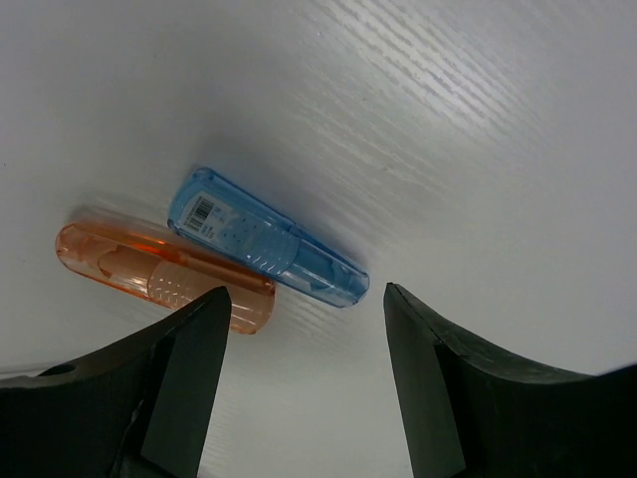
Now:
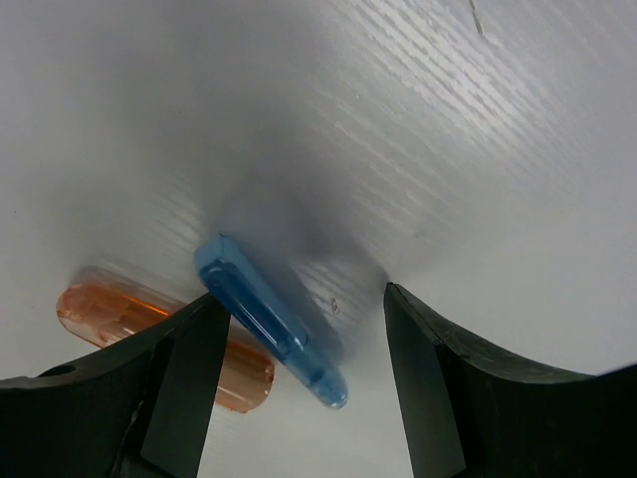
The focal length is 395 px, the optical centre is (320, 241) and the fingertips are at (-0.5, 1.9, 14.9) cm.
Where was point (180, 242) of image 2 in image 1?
[166, 174]
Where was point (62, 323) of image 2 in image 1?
[62, 261]
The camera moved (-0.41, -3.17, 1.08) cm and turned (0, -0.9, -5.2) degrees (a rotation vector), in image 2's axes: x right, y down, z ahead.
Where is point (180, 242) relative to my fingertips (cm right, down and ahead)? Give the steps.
Same point in image 1: (166, 174)
Lens distortion: small
Without the rotation = (166, 174) rotated by (0, 0.9, 5.2) degrees = (180, 161)
Disparity in y = 161 − 242 = -81 px
Pixels from centre = 161 − 241 = -80 px
Depth = (focal length × move down − pixels from centre × move ahead) ÷ disparity = (395 × (-3.17) − (-80) × 1.08) ÷ (-81) = (-1252.15 − (-86.4)) ÷ (-81) = -1165.75 ÷ (-81) = 14.4 cm
Right of the camera = (x − centre x) × depth ÷ focal length = (180 − 320) × 14.4 ÷ 395 = -5.1 cm
Down from the camera = (y − centre y) × depth ÷ focal length = (242 − 241) × 14.4 ÷ 395 = 0.0 cm
From the fingertips = (right, down, depth) − fingertips = (-5.1, 0.0, 14.4) − (-0.5, 1.9, 14.9) = (-4.6, -1.9, -0.5) cm
Would closing now pinch that exact spot? maybe
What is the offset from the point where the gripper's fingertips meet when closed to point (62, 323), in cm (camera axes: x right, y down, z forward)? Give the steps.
Same point in image 1: (62, 261)
Lens distortion: small
Without the rotation = (62, 261) rotated by (0, 0.9, 5.2) degrees = (70, 238)
Disparity in y = 238 − 323 = -85 px
Pixels from centre = 238 − 241 = -3 px
Depth = (focal length × move down − pixels from centre × move ahead) ÷ disparity = (395 × (-3.17) − (-3) × 1.08) ÷ (-85) = (-1252.15 − (-3.24)) ÷ (-85) = -1248.91 ÷ (-85) = 14.7 cm
Right of the camera ≈ -9.8 cm
Down from the camera ≈ 3.1 cm
From the fingertips = (right, down, depth) − fingertips = (-9.8, 3.1, 14.7) − (-0.5, 1.9, 14.9) = (-9.3, 1.2, -0.2) cm
Would closing now pinch that exact spot? no
